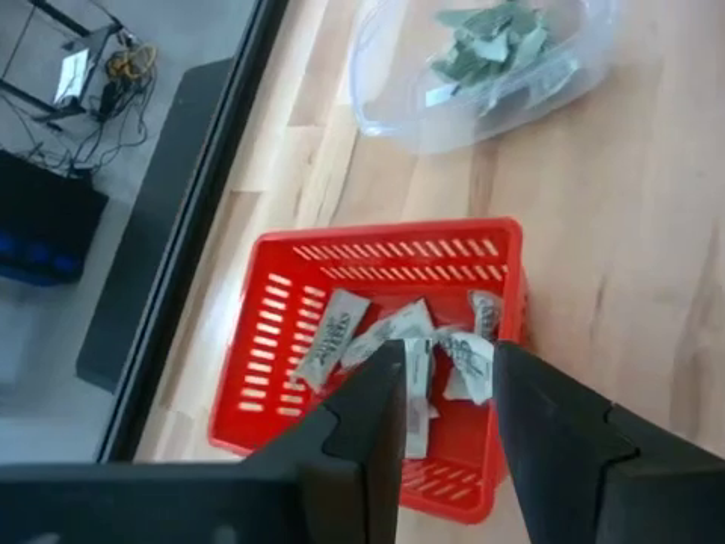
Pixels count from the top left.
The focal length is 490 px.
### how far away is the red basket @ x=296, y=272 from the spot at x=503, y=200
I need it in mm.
121 millimetres

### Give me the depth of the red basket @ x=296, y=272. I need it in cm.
28 centimetres

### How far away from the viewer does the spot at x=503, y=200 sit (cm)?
25 centimetres

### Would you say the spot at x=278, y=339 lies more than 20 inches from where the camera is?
No

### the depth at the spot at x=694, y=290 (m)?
0.19 metres

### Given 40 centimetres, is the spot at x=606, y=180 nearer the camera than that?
Yes

